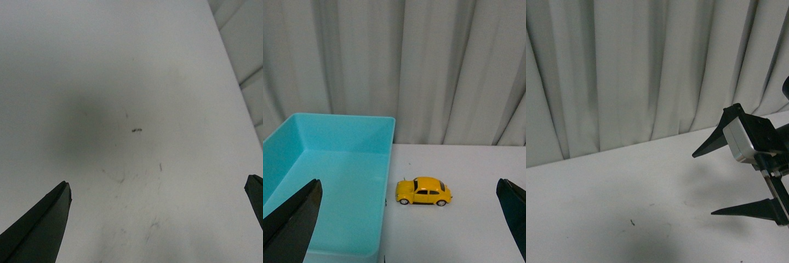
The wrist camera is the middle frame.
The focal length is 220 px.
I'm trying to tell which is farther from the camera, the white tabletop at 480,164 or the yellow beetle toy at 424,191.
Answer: The white tabletop.
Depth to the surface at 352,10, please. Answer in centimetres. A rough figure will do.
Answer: Around 41 cm.
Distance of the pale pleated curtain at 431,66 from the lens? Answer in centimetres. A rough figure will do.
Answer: Around 47 cm.
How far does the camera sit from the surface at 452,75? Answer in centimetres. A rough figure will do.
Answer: Around 49 cm.
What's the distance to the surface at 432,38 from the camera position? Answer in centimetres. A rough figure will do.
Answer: Around 43 cm.
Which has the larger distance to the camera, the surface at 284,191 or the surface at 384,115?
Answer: The surface at 384,115.
